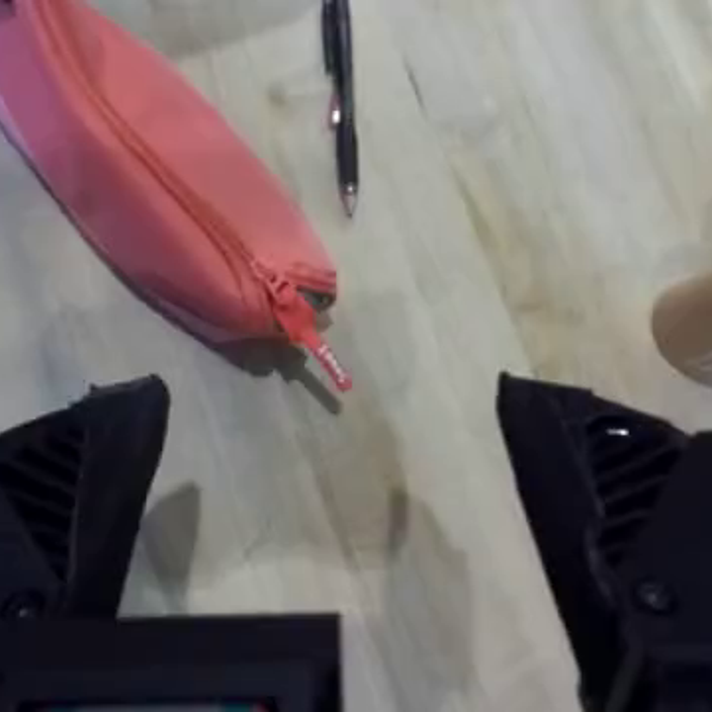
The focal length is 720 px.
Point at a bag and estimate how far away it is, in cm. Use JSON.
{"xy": [177, 204], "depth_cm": 31.2}
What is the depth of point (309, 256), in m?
0.336
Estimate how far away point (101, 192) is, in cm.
32.2
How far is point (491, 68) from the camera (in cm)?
44.9
